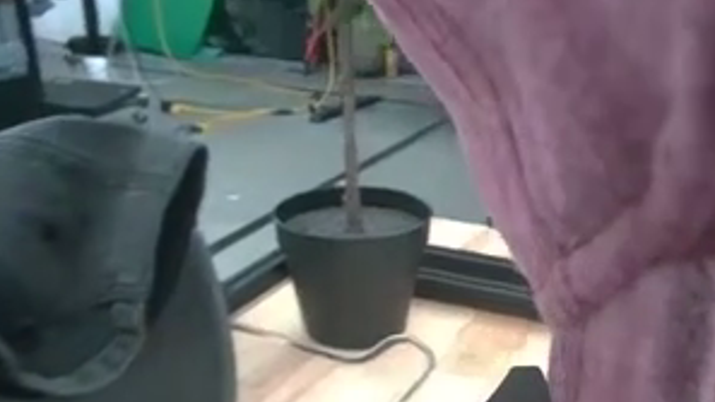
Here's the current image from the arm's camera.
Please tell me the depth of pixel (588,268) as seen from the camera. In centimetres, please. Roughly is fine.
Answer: about 7 cm
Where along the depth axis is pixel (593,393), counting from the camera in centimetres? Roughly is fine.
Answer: about 7 cm
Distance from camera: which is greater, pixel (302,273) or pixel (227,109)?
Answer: pixel (227,109)
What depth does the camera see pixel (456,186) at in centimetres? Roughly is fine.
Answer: about 335 cm
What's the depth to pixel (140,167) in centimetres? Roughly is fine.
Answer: about 45 cm
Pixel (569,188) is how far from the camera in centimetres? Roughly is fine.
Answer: about 7 cm
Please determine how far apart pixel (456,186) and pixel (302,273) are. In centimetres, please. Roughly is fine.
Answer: about 281 cm
